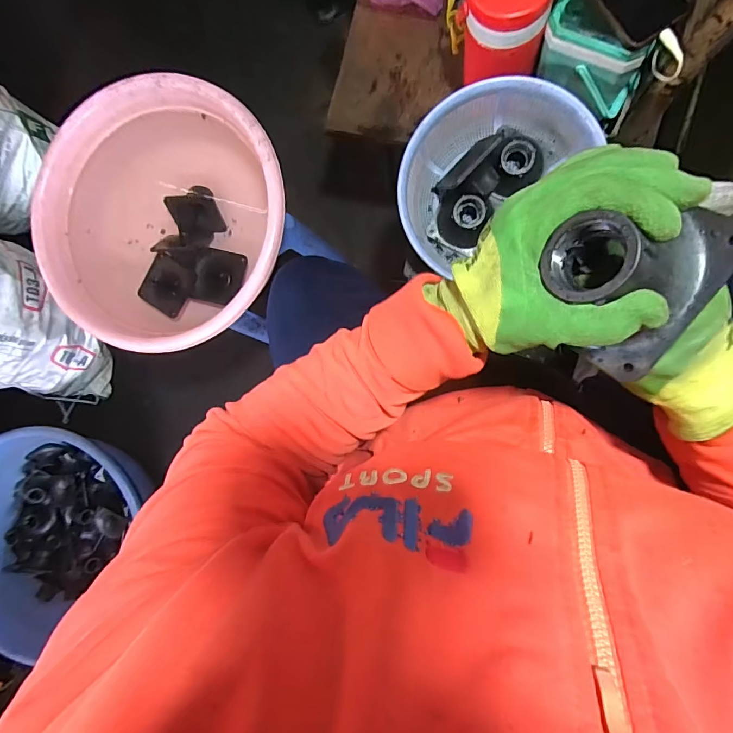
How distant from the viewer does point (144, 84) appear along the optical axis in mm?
683

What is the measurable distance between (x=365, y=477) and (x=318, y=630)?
79 millimetres

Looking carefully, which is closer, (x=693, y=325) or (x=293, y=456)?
(x=693, y=325)

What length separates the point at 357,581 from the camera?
0.17m

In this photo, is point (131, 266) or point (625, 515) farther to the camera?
point (131, 266)

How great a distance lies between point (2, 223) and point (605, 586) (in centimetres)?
164.7

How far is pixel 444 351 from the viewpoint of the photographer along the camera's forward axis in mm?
251

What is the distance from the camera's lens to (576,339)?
213 mm

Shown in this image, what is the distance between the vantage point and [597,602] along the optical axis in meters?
0.17

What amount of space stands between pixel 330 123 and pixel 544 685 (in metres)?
0.81

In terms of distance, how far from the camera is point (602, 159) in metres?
0.23

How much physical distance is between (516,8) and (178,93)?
0.51 metres

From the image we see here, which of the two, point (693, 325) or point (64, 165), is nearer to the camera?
point (693, 325)

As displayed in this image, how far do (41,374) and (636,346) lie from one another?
1394 mm

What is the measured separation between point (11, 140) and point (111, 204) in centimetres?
67.9

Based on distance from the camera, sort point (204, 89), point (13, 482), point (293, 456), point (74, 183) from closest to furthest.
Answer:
point (293, 456)
point (204, 89)
point (74, 183)
point (13, 482)

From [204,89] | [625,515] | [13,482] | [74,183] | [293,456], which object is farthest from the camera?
[13,482]

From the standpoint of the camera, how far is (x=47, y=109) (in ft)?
4.48

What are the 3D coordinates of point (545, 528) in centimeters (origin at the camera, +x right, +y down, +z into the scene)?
(8.5, 7.7, 20.1)

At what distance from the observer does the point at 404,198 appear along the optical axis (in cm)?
58.5

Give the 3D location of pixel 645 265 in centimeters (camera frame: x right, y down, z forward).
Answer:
(13.3, -4.8, 20.2)

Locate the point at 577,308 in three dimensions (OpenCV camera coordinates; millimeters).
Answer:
(105, -29, 210)

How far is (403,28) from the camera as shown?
2.384 feet
